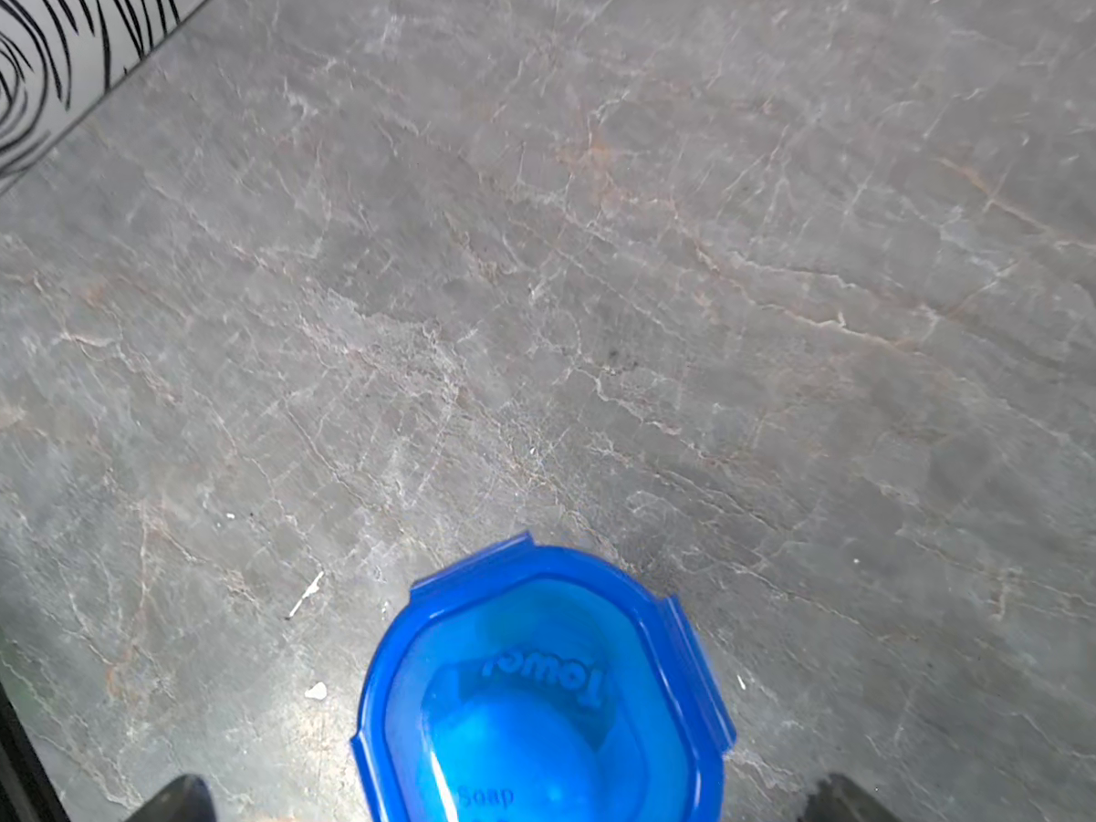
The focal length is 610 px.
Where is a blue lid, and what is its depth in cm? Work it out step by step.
Pixel: (541, 743)
Edges: (374, 820), (712, 680)
Apparent size = sqrt((712 - 374)^2 + (820 - 680)^2) = 366 px
Physical size: about 8.5 cm
Depth = focal length * physical size / apparent size = 610 * 8.5 / 366 = 14.2 cm
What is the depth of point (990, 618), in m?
0.260
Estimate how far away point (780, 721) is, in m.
0.264
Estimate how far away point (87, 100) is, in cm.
45.3
